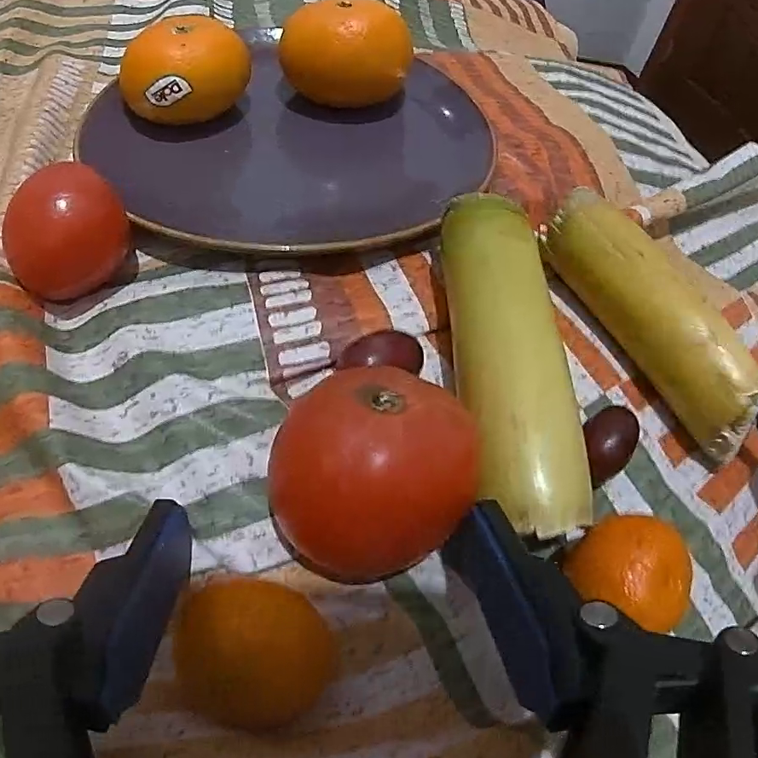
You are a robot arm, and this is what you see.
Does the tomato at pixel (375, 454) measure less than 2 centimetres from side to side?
No.
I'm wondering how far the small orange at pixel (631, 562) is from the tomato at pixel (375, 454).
6.9 centimetres.
